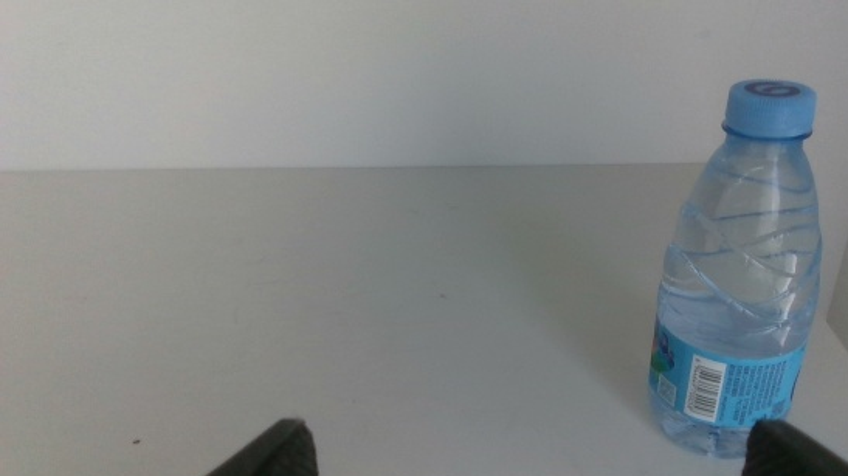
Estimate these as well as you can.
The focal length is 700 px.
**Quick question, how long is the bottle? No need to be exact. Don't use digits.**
Sixteen centimetres

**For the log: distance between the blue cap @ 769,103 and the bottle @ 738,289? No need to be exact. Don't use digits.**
Seven centimetres

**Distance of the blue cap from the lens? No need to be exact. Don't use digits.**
Twenty-five centimetres

